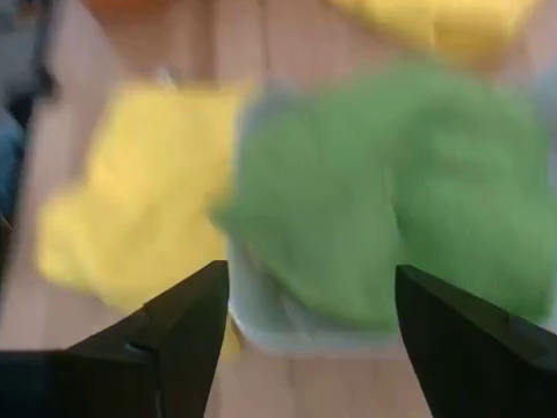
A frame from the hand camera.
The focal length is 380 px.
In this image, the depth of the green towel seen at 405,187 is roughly 175 mm.
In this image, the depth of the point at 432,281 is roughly 91 mm.
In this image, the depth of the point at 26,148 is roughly 345 mm.
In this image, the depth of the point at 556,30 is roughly 258 mm.
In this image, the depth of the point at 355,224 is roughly 171 mm.
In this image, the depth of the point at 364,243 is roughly 170 mm.
